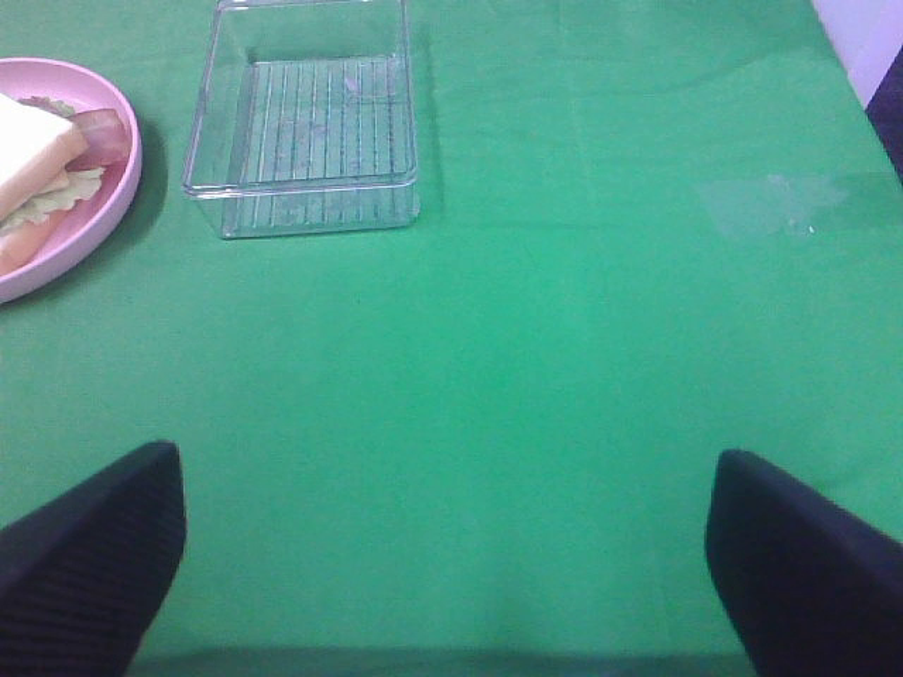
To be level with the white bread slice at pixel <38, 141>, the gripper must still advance 34.8 cm.
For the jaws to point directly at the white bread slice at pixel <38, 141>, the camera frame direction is up.
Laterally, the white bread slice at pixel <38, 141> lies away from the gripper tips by 24.5 cm to the left.
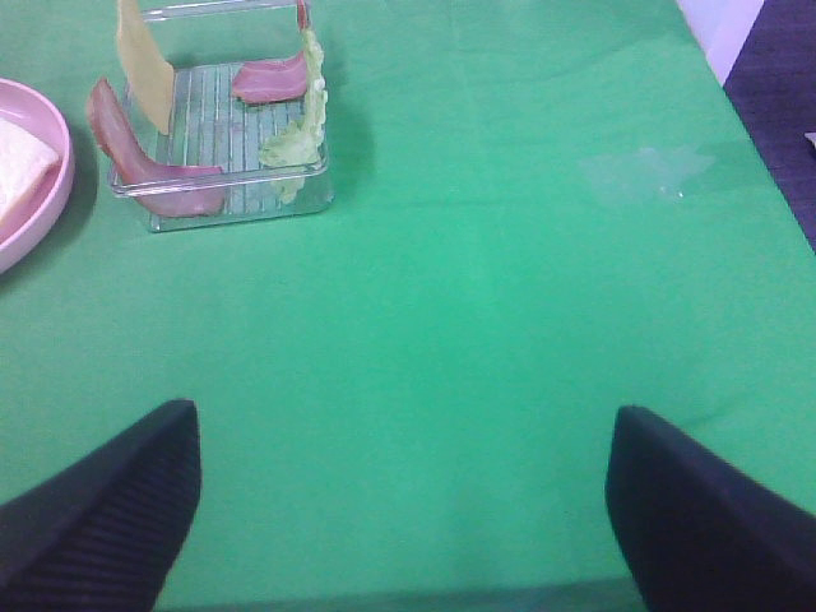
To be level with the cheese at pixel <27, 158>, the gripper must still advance 33.2 cm.
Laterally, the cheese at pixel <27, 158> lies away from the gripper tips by 24.5 cm to the left.
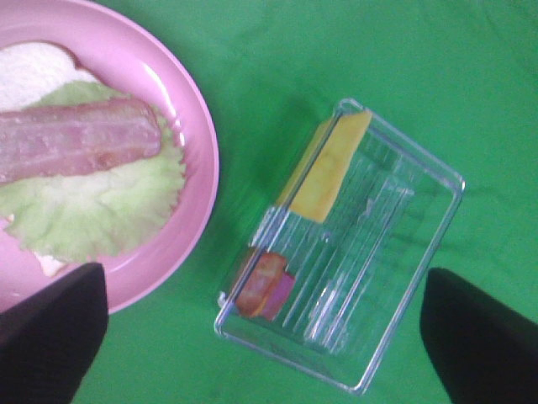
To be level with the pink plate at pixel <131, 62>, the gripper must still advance 19.5 cm.
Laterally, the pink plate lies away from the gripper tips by 8.8 cm to the left.
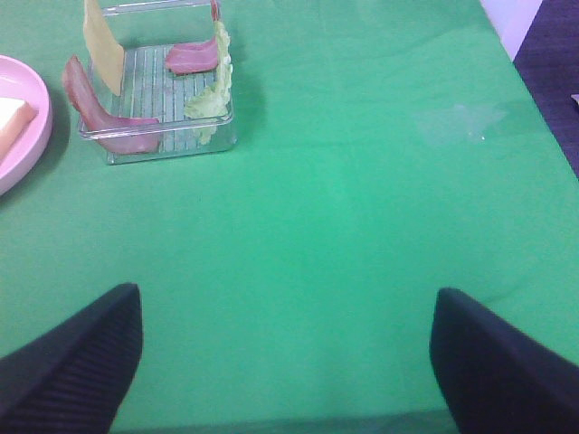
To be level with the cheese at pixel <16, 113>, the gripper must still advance 33.0 cm.
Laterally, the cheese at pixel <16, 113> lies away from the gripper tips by 24.7 cm to the left.
